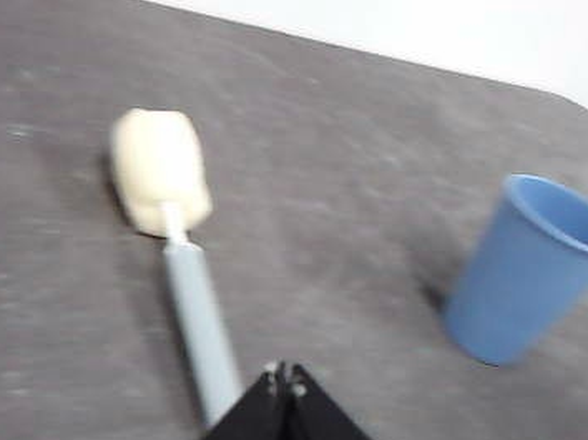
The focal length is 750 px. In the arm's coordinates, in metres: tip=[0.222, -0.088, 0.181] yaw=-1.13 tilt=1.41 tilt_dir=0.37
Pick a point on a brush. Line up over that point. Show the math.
Brush: at (176, 256)
Spot straight below the gripper: below the image
Offset right in the image ≈ -0.009 m
Offset up in the image ≈ 0.255 m
Image right, in the arm's axes = (cos(yaw), sin(yaw)) = (cos(-1.13), sin(-1.13)) = (0.427, -0.904)
Image up, in the arm's axes = (-sin(yaw), cos(yaw)) = (0.904, 0.427)
Move = offset right · image right + offset up · image up = -0.009 · (0.427, -0.904) + 0.255 · (0.904, 0.427) = (0.227, 0.117) m
Target = tip + move = (0.222, -0.088) + (0.227, 0.117) = (0.449, 0.029) m
Distance to move = √(0.227² + 0.117²) = 0.255 m
Lined up to begin with (within 0.02 m)? 0.255 ≥ 0.02, so no
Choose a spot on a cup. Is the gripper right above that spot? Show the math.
Cup: at (534, 268)
Spot straight below the gripper: below the image
Offset right in the image ≈ 0.195 m
Offset up in the image ≈ 0.280 m
Image right, in the arm's axes = (cos(yaw), sin(yaw)) = (cos(-1.13), sin(-1.13)) = (0.427, -0.904)
Image up, in the arm's axes = (-sin(yaw), cos(yaw)) = (0.904, 0.427)
Move = offset right · image right + offset up · image up = 0.195 · (0.427, -0.904) + 0.280 · (0.904, 0.427) = (0.336, -0.057) m
Target = tip + move = (0.222, -0.088) + (0.336, -0.057) = (0.558, -0.145) m
Distance to move = √(0.336² + (-0.057)²) = 0.341 m
Lined up (within 0.02 m)? 0.341 ≥ 0.02, so no
